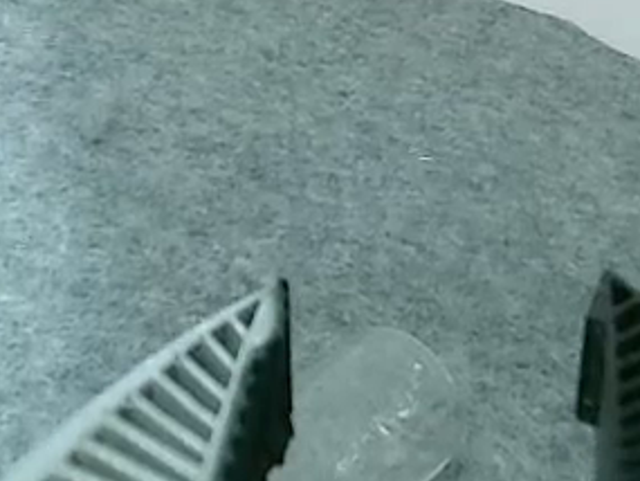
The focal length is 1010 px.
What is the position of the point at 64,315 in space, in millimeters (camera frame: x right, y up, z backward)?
(-78, -22, -320)

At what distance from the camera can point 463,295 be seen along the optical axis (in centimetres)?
35.3

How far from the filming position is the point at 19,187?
0.36m

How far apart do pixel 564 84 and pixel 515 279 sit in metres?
0.14

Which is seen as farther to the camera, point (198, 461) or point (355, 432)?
point (355, 432)

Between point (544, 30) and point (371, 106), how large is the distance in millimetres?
126

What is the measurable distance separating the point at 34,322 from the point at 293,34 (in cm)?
19.6

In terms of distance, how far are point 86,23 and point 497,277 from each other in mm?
208

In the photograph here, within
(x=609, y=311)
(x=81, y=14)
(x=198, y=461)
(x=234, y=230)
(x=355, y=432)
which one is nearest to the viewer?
(x=198, y=461)

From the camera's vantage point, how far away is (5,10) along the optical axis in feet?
1.42

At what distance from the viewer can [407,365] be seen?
1.071 feet

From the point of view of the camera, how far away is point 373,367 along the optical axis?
32.3 cm

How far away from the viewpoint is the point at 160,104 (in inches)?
15.91

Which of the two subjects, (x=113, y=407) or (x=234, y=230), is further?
(x=234, y=230)

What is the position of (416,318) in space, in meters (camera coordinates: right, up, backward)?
(0.032, -0.026, -0.342)

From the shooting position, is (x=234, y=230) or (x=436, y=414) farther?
(x=234, y=230)

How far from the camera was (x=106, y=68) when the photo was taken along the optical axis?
1.362 ft

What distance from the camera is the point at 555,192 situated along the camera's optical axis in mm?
405

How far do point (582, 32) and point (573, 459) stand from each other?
0.27m

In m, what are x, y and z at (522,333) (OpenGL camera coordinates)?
(0.069, -0.032, -0.345)

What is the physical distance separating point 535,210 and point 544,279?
0.04 metres

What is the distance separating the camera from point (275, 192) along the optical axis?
1.238 feet

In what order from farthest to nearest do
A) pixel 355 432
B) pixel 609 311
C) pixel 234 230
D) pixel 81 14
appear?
pixel 81 14, pixel 234 230, pixel 355 432, pixel 609 311
